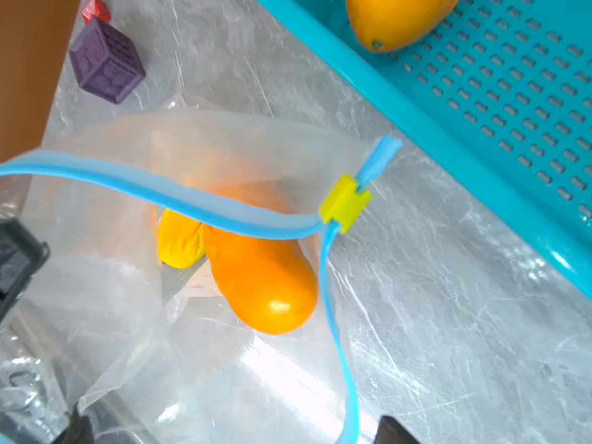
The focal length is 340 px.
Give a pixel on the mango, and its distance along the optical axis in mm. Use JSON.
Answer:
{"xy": [257, 282], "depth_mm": 195}

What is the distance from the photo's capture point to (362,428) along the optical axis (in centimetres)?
29.0

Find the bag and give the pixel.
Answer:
(232, 147)

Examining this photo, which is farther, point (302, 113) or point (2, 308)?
point (302, 113)

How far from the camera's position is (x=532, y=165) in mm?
266

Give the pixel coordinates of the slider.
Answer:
[345, 204]

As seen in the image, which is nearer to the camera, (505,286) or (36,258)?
(36,258)

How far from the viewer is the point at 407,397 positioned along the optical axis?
0.282 m

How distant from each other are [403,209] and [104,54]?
0.334 metres

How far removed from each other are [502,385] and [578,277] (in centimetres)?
13.3

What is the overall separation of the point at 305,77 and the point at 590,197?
0.221m

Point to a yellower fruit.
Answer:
[180, 241]

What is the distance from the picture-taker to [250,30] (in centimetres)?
34.7

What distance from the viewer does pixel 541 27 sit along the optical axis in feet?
0.886

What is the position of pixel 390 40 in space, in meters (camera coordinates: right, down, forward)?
(0.062, -0.117, 0.257)

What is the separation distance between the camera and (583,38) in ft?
0.864

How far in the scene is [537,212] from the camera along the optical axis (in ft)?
0.572

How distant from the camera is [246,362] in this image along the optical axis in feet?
1.068

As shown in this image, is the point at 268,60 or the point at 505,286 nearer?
the point at 505,286

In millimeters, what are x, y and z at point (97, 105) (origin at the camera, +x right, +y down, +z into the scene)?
(-264, -144, 415)
